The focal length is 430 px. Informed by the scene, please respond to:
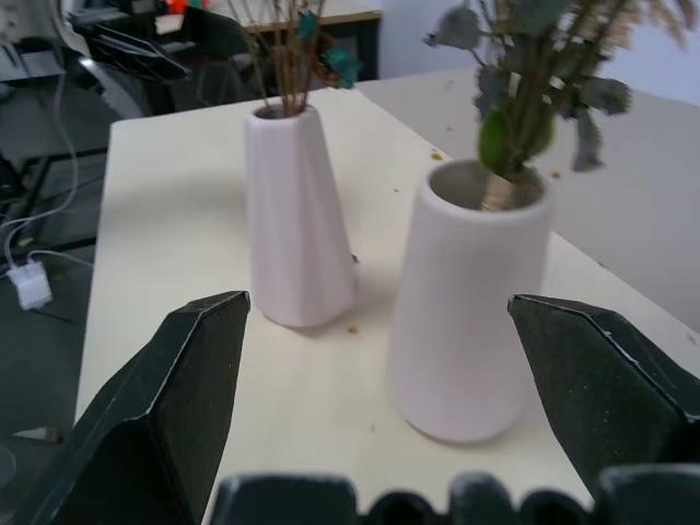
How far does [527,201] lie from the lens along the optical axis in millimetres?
196

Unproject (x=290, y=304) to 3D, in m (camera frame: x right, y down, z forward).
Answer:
(-0.036, 0.029, 0.290)

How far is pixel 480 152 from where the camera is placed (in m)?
0.192

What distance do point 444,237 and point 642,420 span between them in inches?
4.75

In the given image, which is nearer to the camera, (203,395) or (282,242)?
(203,395)

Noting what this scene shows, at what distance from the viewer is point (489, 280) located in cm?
18.1

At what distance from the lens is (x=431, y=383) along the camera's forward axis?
215 mm

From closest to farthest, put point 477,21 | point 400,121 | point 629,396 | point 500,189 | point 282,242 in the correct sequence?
point 629,396 → point 477,21 → point 500,189 → point 282,242 → point 400,121

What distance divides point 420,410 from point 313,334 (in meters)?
0.107

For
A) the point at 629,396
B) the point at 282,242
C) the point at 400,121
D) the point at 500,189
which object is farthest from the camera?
the point at 400,121

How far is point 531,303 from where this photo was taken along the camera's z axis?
0.093m

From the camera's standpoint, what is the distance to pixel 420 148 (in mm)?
562

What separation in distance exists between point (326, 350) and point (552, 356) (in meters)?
0.225

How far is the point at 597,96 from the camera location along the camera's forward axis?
16.9cm

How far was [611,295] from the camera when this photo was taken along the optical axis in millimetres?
339

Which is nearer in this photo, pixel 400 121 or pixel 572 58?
pixel 572 58

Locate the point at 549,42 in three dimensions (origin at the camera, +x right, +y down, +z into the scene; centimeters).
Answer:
(7.7, -8.3, 16.0)

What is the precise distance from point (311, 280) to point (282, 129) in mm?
98

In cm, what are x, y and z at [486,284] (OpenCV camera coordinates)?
(6.0, 1.0, 18.2)

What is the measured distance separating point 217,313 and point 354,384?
21.0 cm

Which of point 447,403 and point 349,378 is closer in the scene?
point 447,403

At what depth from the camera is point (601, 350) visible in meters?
0.071

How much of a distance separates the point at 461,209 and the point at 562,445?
0.352ft
